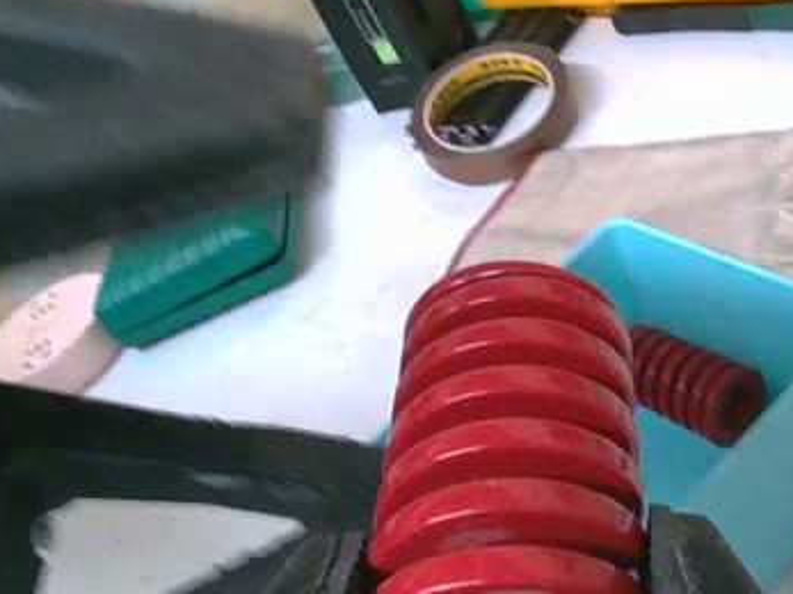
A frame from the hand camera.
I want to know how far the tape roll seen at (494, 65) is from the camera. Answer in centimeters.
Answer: roughly 55.8 centimeters
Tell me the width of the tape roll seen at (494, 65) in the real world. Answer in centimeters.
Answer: roughly 9.8 centimeters
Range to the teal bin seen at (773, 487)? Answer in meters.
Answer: roughly 0.250 meters
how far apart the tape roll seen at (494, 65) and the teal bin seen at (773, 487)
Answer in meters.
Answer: roughly 0.368 meters
